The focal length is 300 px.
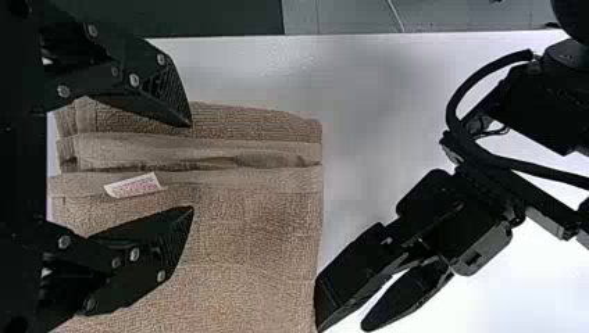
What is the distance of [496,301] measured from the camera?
412mm

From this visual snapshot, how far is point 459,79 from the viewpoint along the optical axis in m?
0.33

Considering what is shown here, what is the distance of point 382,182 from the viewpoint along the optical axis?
30.2 centimetres

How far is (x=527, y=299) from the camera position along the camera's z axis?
0.44 metres

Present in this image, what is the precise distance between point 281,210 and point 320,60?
13.2 centimetres

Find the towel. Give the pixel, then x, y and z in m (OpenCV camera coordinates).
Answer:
(257, 229), at (-0.031, 0.049, 0.230)

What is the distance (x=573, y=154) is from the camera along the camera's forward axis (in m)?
0.43

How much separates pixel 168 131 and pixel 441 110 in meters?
0.27

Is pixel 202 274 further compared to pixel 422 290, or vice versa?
pixel 422 290

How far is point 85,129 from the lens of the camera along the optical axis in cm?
19.0

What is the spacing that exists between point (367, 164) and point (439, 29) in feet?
4.33

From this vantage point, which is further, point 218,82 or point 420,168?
point 420,168

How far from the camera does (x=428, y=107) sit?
12.33 inches

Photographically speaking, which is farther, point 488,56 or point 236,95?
point 488,56

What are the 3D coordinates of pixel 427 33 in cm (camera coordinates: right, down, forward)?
(12.8, -13.2, 30.0)

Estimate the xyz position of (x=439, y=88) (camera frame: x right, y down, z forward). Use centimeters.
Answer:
(14.8, -8.1, 31.5)

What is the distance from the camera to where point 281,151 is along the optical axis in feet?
0.74

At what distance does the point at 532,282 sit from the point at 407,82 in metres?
0.38
